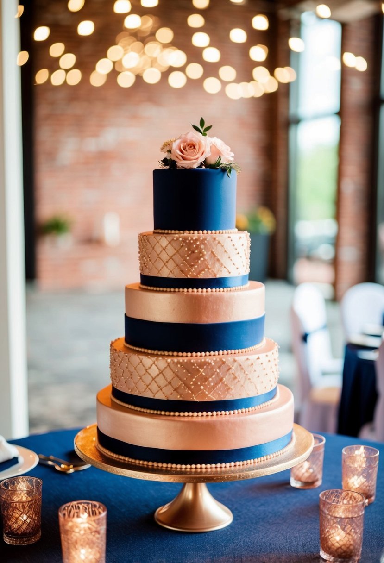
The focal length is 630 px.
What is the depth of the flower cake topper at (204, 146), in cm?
159.5
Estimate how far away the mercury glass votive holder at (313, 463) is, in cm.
177.5
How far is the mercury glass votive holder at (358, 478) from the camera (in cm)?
166.7
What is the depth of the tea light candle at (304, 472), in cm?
177.3
